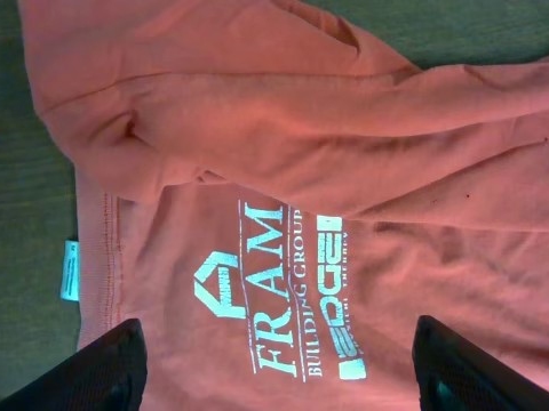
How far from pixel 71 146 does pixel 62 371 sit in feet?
0.485

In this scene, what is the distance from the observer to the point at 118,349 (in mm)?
81

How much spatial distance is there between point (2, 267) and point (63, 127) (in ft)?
0.311

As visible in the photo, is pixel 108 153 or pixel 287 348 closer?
pixel 108 153

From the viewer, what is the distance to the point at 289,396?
0.218m

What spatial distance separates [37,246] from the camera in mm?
214

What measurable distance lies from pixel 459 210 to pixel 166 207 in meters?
0.174

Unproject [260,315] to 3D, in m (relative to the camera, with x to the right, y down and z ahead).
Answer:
(-0.008, 0.063, 0.214)

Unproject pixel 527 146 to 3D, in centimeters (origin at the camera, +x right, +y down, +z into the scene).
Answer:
(15.7, -3.6, 22.4)

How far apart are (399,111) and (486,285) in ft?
0.389

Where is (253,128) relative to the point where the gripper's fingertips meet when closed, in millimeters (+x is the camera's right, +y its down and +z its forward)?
(-12, -74, 101)

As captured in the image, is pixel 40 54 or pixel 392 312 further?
pixel 392 312

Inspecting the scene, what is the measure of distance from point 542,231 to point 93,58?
0.272 meters

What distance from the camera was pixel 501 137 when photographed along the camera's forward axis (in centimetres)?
22.3

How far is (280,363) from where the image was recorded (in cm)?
21.5

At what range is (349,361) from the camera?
0.217 meters

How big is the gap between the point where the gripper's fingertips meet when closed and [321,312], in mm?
126

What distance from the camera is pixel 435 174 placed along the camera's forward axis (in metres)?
0.220

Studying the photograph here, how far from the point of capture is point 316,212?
21.1 cm

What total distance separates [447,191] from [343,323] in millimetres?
101

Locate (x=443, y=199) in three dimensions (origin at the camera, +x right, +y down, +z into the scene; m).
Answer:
(0.102, -0.004, 0.221)

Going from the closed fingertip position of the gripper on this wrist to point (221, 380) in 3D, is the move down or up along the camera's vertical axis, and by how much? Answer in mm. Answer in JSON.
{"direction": "down", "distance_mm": 69}

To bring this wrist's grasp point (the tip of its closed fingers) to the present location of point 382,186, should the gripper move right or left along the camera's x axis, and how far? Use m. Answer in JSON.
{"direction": "right", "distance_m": 0.061}

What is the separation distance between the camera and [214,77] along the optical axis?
19.1 cm

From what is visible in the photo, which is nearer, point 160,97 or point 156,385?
point 160,97
